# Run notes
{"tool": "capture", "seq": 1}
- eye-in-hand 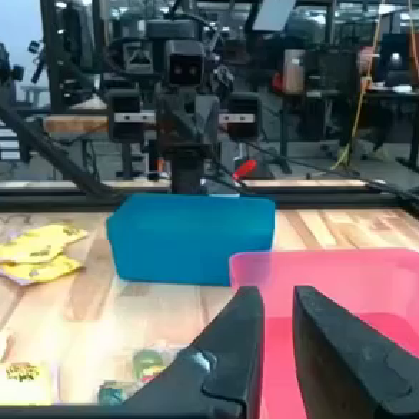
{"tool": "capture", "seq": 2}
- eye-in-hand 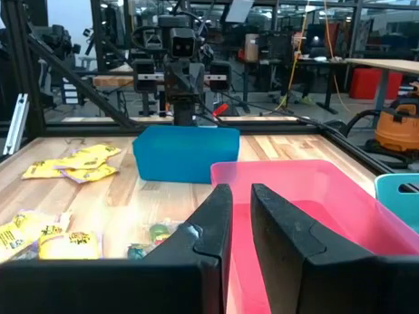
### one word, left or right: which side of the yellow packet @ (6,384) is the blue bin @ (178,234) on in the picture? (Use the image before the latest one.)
right

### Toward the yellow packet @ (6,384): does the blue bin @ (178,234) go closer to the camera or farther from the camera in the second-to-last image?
closer

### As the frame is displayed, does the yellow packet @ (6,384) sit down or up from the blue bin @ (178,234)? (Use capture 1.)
down

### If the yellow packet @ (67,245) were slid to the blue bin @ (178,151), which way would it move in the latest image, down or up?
up

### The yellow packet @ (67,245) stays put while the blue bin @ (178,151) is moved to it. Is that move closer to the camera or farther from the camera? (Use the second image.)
closer

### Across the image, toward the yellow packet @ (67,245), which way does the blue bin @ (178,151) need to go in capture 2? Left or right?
left

